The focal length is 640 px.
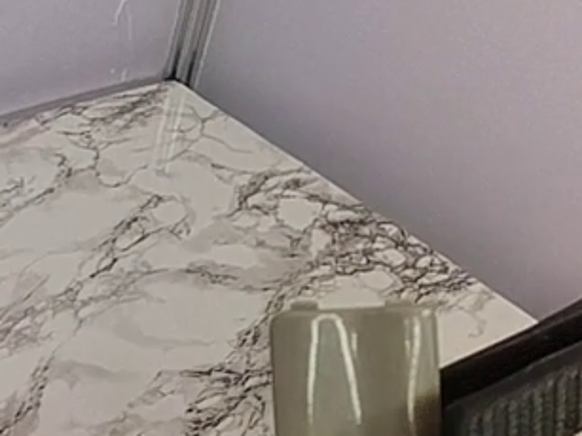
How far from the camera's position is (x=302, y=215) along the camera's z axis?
60.2 centimetres

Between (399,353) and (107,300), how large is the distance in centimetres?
39.4

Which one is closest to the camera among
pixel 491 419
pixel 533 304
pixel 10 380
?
pixel 491 419

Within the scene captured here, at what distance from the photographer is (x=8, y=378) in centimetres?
36.8

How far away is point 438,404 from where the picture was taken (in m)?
0.085

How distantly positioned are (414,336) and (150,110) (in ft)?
2.110

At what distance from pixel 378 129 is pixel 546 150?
18.5 centimetres

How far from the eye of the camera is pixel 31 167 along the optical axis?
0.545 meters

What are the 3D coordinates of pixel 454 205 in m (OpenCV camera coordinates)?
(0.167, -0.013, 0.644)

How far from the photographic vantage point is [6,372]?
37.0 cm

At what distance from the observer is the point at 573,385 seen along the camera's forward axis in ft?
0.270

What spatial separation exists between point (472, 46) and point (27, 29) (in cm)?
44.0

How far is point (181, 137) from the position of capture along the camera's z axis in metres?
0.657

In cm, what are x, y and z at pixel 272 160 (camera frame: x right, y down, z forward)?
(-2.0, -6.0, 66.8)

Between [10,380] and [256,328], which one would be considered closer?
[10,380]

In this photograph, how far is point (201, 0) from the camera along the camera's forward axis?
748 mm

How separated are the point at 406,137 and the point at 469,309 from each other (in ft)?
0.653

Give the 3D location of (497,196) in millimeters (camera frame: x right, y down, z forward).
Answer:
(203, -23, 609)

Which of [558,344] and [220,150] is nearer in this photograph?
[558,344]

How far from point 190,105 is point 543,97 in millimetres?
384

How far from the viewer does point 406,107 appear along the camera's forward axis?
0.644 m

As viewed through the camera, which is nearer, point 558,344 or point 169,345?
point 558,344

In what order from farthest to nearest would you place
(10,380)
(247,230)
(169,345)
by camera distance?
(247,230) > (169,345) > (10,380)
